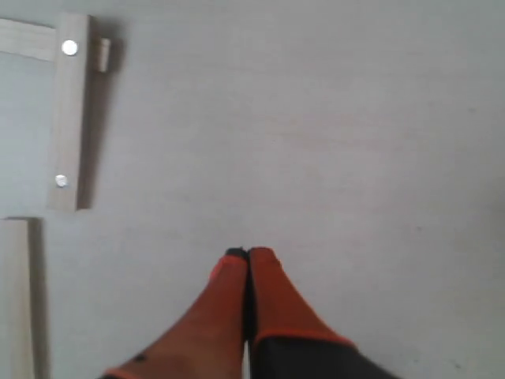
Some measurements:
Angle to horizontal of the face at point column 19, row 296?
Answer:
4 deg.
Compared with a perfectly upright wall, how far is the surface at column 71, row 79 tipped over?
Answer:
84 deg.
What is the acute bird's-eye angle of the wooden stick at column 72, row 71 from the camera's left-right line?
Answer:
79 deg.
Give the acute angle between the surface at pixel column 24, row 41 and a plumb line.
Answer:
83 deg.
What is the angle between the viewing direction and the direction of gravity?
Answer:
11 deg.
